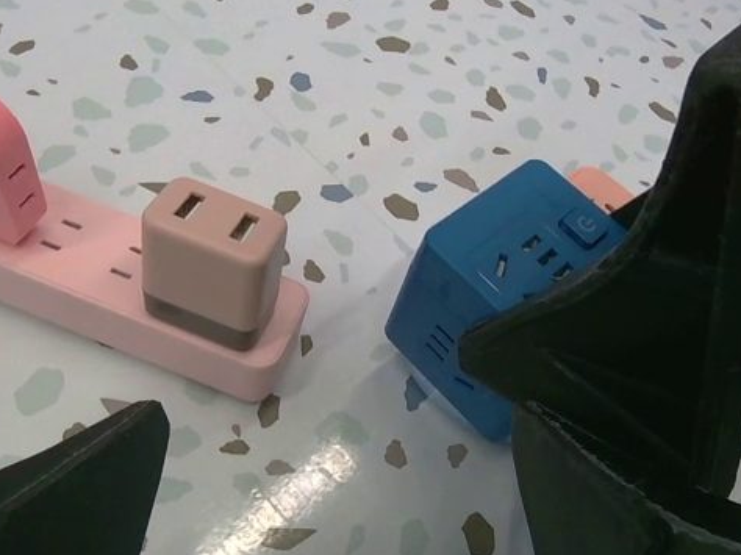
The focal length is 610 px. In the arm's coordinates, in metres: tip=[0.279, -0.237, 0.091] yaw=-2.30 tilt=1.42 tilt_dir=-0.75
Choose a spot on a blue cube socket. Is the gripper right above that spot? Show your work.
Blue cube socket: at (529, 230)
Going straight down, the gripper lands at: (312, 509)
Error right in the picture ≈ 0.059 m
Error up in the picture ≈ 0.065 m
Picture right, in the arm's axes = (cos(yaw), sin(yaw)) = (cos(-2.30), sin(-2.30)) = (-0.666, -0.746)
Picture up, in the arm's axes = (-sin(yaw), cos(yaw)) = (0.746, -0.666)
Move = error right × picture right + error up × picture up = 0.059 × (-0.666, -0.746) + 0.065 × (0.746, -0.666) = (0.009, -0.087) m
Target = tip + move = (0.279, -0.237) + (0.009, -0.087) = (0.288, -0.324) m
Length of the move = √(0.009² + (-0.087)²) = 0.087 m
Lined up (within 0.02 m)? 0.087 ≥ 0.02, so no
